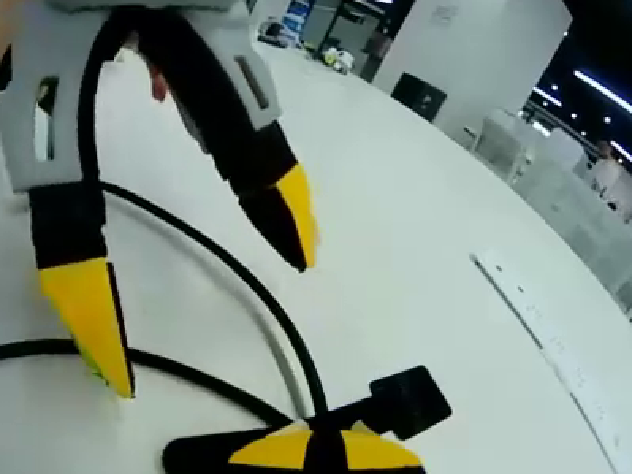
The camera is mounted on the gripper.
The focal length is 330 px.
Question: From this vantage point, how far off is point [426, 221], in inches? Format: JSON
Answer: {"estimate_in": 13.6}

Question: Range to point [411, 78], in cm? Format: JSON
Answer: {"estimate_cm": 258.9}

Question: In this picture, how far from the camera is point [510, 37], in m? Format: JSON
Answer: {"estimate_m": 2.265}

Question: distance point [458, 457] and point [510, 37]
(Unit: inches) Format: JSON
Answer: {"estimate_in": 132.5}

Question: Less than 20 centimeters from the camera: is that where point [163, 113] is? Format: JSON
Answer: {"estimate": false}

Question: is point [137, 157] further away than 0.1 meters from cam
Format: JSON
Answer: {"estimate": true}

